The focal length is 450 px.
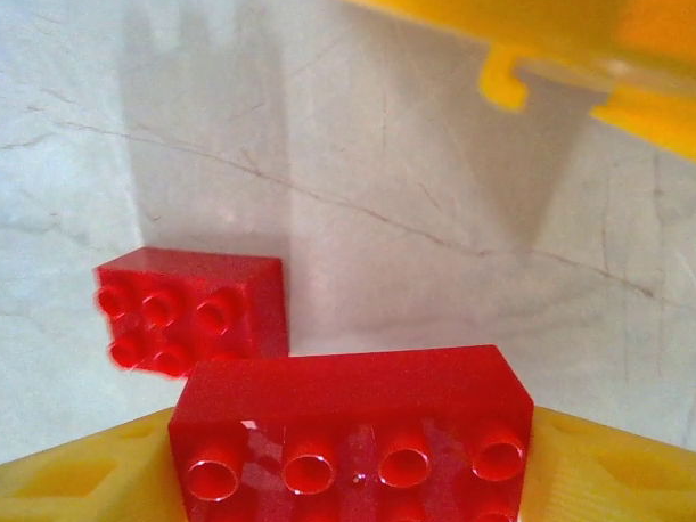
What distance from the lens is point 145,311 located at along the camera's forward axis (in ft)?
0.372

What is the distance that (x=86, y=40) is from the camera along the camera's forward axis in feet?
0.392

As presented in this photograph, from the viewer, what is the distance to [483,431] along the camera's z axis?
0.075 meters

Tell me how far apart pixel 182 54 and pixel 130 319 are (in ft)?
0.235

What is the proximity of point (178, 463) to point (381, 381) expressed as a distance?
0.131 ft

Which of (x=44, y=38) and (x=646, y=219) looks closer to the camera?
(x=646, y=219)

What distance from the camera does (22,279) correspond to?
0.526 feet

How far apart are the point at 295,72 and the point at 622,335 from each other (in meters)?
0.098

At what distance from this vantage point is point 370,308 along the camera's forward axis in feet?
0.394

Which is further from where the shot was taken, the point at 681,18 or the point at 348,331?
the point at 348,331

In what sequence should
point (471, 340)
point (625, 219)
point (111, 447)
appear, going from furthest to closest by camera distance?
point (471, 340) > point (625, 219) > point (111, 447)

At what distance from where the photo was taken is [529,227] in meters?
0.101

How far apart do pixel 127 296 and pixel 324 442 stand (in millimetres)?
75

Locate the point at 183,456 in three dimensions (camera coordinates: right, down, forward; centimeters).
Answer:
(-2.9, 3.5, 7.9)

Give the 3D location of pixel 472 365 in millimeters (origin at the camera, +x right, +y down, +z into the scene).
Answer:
(23, 20, 84)

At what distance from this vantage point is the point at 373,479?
0.258 feet

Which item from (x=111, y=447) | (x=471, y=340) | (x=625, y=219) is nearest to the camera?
(x=111, y=447)

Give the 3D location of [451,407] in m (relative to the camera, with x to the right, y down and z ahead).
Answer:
(0.018, 0.025, 0.076)

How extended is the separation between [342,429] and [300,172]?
0.210 feet

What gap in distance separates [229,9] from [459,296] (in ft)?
0.290

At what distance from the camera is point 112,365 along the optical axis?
16.1 centimetres

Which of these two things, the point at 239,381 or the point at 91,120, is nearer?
the point at 239,381

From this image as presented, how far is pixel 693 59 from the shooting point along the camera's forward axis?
0.259 ft
